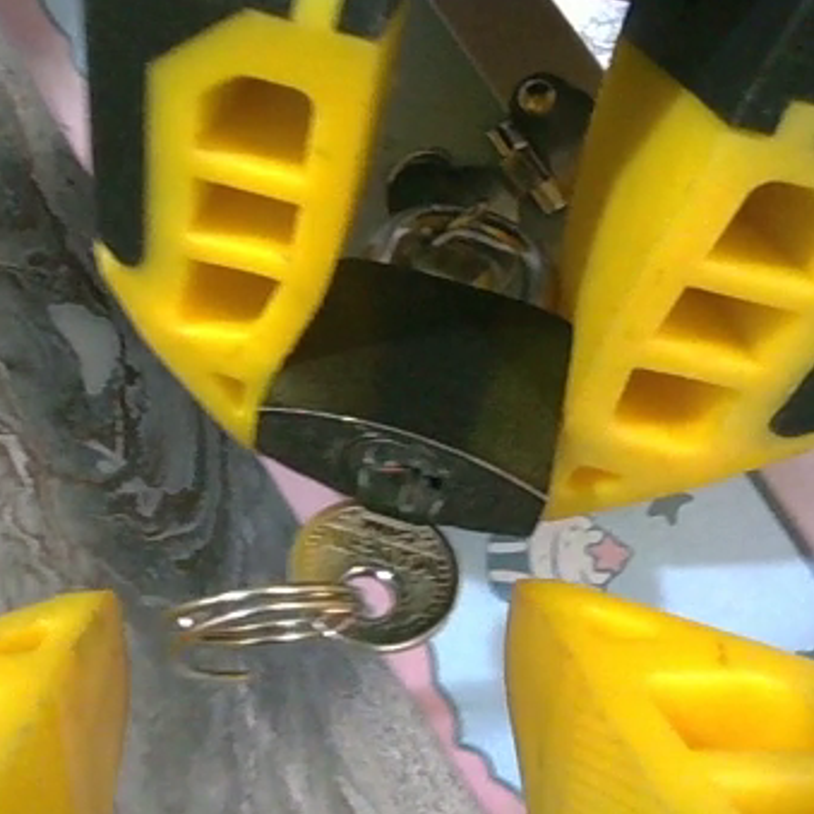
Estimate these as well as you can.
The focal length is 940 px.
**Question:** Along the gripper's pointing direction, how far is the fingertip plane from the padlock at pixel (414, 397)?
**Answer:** 1.2 cm

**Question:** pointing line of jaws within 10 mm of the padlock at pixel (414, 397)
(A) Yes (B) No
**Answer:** B

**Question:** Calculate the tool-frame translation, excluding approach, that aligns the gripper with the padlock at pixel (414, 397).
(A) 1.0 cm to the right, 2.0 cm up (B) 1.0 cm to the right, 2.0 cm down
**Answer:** A

